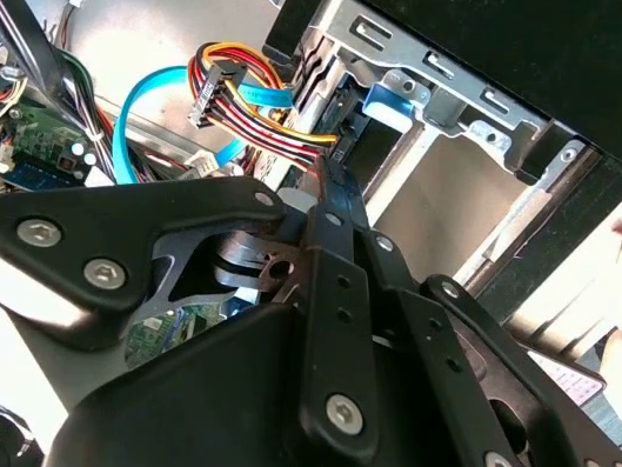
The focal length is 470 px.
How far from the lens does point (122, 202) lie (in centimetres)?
8.6

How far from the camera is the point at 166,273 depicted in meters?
0.095

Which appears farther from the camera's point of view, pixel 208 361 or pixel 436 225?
pixel 436 225

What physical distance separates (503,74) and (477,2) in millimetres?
22

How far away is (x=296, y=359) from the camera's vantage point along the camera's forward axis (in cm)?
7.4

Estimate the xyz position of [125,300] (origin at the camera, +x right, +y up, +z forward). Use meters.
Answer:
(-0.028, -0.010, 0.069)

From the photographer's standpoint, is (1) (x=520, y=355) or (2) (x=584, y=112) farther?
(2) (x=584, y=112)

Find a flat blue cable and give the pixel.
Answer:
[121, 131]

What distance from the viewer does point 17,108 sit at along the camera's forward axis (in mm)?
283

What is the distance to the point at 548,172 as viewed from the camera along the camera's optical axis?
0.158 m

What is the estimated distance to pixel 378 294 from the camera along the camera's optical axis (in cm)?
10.7

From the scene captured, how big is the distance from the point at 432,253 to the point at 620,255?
0.224m

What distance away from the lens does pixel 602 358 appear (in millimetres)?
451

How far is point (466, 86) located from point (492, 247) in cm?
6.4

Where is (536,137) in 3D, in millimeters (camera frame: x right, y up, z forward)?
(74, 32, 153)

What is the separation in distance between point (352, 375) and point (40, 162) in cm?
30.1

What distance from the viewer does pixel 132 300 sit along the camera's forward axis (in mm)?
70

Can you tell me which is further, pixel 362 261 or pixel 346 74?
pixel 346 74
